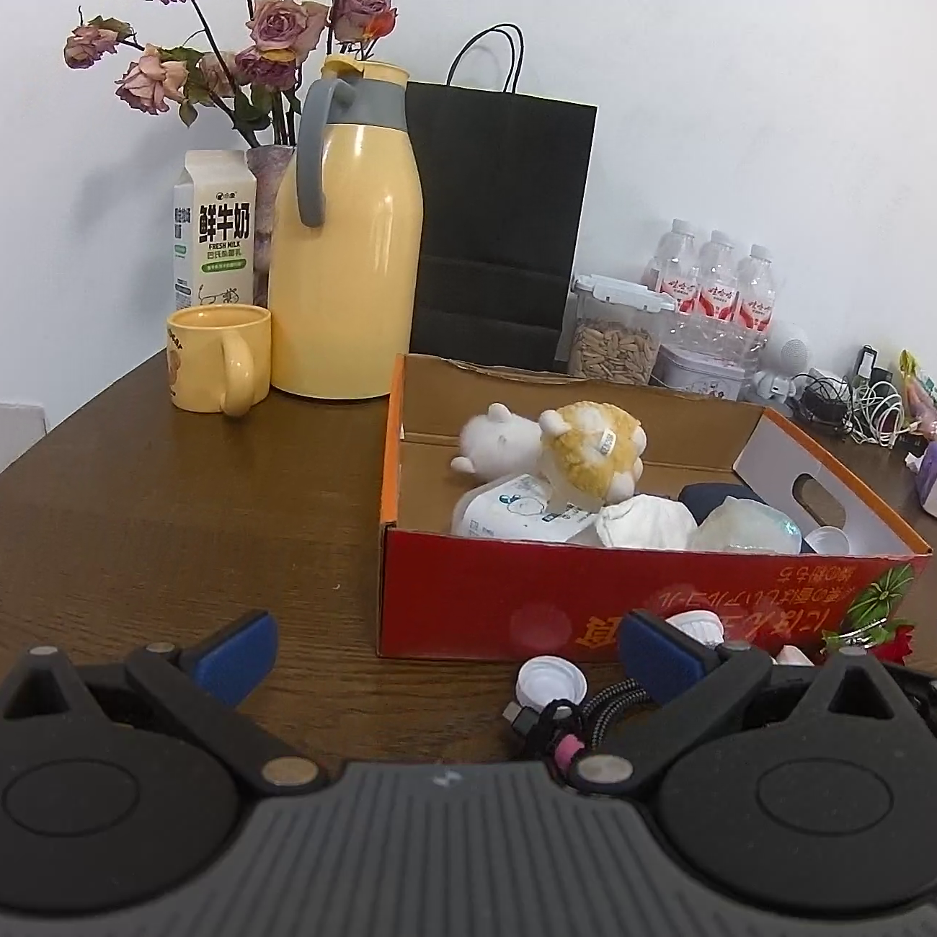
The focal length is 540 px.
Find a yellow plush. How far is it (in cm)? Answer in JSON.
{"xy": [590, 444], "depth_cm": 26.9}
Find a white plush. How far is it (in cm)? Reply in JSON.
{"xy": [498, 440], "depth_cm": 34.0}
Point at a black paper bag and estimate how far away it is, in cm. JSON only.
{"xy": [502, 163], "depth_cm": 50.7}
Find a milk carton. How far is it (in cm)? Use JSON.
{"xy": [214, 197], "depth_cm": 45.3}
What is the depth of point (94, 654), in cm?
19.9
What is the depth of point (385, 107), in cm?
38.4
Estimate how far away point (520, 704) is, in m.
0.211
